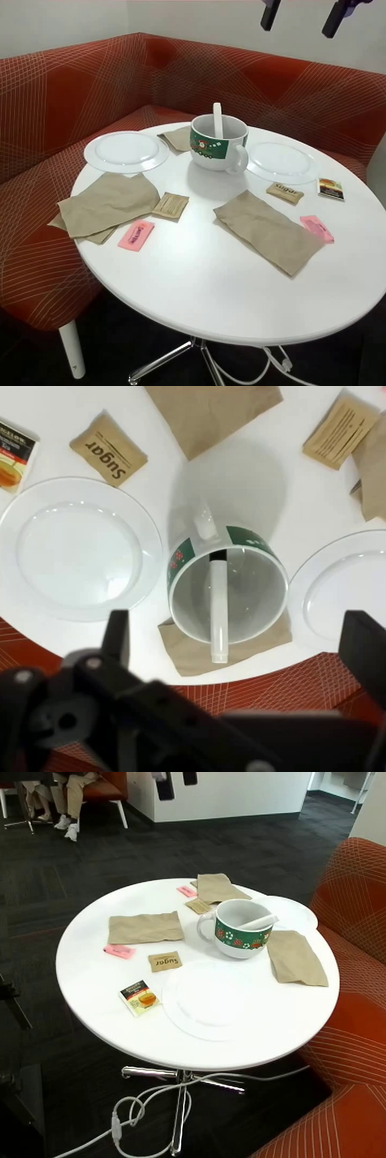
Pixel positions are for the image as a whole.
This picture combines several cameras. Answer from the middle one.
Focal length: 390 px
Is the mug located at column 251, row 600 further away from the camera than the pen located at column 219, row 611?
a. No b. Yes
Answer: b
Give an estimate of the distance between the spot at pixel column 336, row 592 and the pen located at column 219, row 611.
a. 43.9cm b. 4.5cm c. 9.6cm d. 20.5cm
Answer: d
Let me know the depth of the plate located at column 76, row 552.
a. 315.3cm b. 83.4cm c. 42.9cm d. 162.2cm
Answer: c
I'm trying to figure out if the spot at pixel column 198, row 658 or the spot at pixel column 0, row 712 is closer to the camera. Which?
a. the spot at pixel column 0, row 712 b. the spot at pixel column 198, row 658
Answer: a
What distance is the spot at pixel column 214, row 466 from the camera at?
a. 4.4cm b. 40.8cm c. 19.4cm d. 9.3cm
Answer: b
